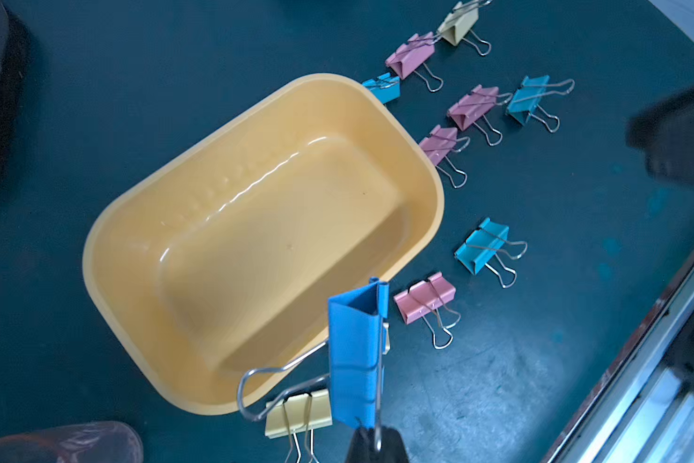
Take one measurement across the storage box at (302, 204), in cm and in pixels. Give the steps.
Actual size ~ 24.4 cm
Edges: (123, 346), (402, 126)
Size in pixels = sqrt((402 - 123)**2 + (346 - 126)**2) = 355 px
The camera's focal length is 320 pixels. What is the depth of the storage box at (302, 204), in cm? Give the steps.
Depth = focal length * actual size / size in pixels = 320 * 24.4 / 355 = 22.0 cm
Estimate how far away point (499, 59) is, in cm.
36.4
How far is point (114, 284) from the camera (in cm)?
22.0
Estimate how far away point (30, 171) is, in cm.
28.3
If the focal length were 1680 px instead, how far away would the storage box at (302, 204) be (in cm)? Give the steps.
Depth = focal length * actual size / size in pixels = 1680 * 24.4 / 355 = 115.5 cm
